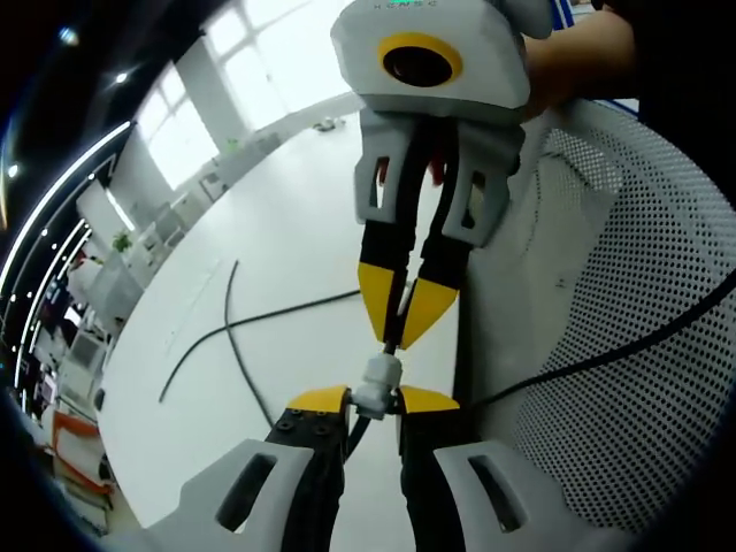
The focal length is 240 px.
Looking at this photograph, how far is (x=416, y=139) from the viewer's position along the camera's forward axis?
0.353 ft

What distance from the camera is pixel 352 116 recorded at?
1.397 m

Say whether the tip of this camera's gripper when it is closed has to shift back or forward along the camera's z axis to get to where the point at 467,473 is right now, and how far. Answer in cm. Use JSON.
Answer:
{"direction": "back", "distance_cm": 7.2}

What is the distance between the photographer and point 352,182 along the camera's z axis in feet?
1.903

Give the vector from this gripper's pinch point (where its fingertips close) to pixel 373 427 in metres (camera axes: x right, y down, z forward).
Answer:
(-0.001, 0.087, 0.091)

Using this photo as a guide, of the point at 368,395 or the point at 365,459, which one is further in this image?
the point at 365,459

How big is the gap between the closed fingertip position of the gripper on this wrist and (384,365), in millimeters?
16

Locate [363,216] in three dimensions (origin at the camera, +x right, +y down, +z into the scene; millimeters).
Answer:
(-4, -32, 123)

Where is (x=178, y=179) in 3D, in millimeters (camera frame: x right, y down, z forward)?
(-2790, -1430, 2496)

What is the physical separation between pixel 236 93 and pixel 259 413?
10.116 ft

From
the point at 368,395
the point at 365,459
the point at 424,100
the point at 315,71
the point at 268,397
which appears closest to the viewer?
the point at 424,100

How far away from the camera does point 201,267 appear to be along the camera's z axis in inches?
22.76

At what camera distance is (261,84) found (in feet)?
5.867

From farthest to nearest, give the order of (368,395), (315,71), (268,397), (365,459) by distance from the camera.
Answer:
1. (315,71)
2. (268,397)
3. (365,459)
4. (368,395)

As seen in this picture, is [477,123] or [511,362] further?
[511,362]

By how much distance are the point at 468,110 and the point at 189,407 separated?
1.599 ft

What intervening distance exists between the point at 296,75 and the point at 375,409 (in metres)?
2.749

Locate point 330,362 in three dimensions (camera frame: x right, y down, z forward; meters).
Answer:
(-0.047, 0.099, 0.271)

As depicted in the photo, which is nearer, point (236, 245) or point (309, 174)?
point (236, 245)

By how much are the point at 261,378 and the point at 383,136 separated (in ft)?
1.013

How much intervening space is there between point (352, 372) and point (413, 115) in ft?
0.799

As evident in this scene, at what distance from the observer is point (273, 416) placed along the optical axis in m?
0.240

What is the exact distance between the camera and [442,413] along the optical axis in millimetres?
78

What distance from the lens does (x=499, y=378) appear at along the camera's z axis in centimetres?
19.8

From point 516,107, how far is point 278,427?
14.3cm

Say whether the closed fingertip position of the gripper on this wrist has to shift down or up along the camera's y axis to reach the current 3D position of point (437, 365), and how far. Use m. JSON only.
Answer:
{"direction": "down", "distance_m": 0.029}

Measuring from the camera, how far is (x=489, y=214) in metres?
0.097
